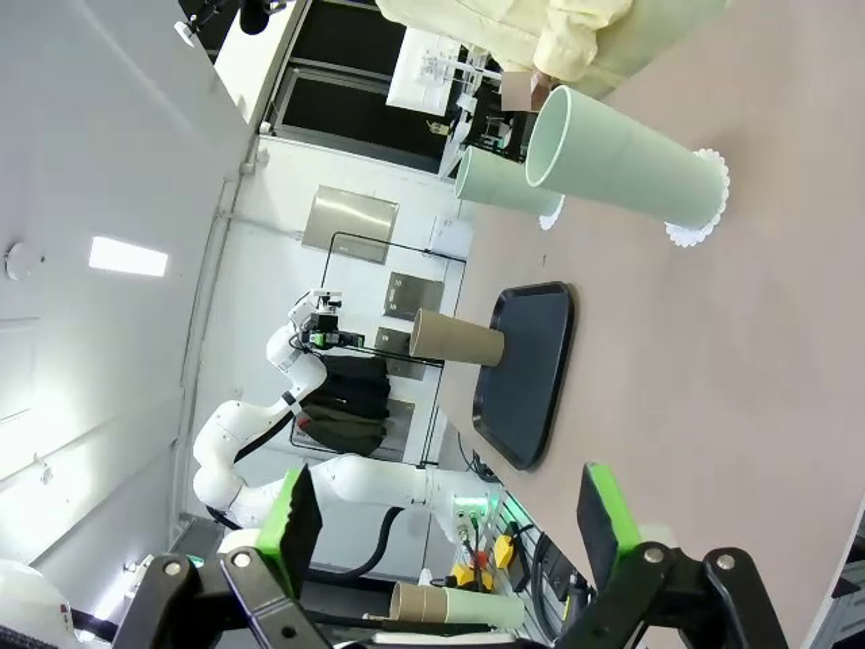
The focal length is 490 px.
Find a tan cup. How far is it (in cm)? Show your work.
Location: (439, 337)
Edges: (412, 332), (503, 345)
Size in the image = √((503 - 412)² + (345 - 332)²) = 92 px
True size ≈ 16.5 cm
Depth = focal length · true size / size in the image = 490 · 16.5 / 92 = 87.9 cm
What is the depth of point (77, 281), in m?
2.02
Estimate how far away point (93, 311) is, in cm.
225.0
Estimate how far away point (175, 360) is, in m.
3.70
